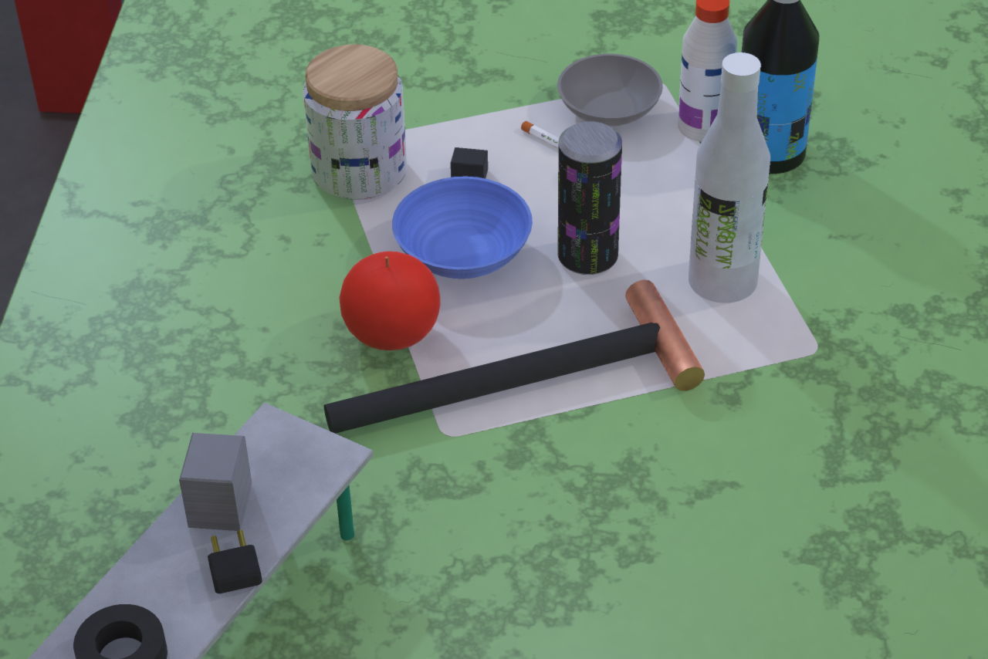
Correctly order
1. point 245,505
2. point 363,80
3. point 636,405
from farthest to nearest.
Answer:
point 363,80 > point 636,405 > point 245,505

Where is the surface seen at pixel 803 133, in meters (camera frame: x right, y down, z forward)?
(0.280, -0.177, 1.822)

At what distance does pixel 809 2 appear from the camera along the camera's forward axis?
203.1cm

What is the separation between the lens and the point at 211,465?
1422 mm

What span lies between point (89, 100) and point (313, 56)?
22.2 centimetres

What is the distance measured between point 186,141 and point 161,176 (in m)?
0.053

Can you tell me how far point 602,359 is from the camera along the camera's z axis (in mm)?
1651

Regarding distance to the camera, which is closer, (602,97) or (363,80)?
(363,80)

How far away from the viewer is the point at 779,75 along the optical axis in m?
1.762

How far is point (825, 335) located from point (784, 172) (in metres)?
0.213

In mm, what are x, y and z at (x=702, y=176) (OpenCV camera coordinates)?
(170, -125, 1639)

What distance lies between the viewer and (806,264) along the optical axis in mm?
1753

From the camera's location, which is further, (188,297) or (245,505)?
(188,297)

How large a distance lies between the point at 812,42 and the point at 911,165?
0.171 metres

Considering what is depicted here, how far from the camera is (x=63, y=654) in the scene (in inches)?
54.08

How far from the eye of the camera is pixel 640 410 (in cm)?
163.1

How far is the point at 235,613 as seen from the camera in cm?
139.8

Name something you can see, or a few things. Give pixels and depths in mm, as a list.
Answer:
- bottle [730,190]: 1631 mm
- bowl [610,89]: 1927 mm
